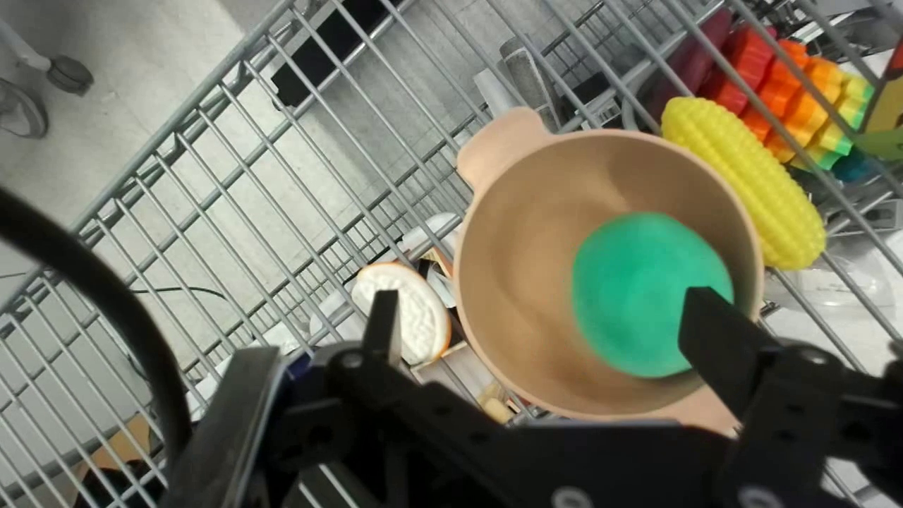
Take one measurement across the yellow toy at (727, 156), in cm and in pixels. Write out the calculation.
True size ≈ 9.0 cm
Endpoints: (680, 97), (811, 262)
Size in the image = √((811 - 680)² + (262 - 97)²) = 211 px
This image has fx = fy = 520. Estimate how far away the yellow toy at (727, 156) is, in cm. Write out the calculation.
Distance from the camera = focal length · true size / size in the image = 520 · 9.0 / 211 = 22.2 cm
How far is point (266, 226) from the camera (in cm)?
107.1
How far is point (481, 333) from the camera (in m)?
0.238
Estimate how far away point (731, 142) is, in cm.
21.7
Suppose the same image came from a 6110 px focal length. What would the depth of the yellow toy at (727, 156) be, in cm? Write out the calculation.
Distance from the camera = focal length · true size / size in the image = 6110 · 9.0 / 211 = 260.6 cm
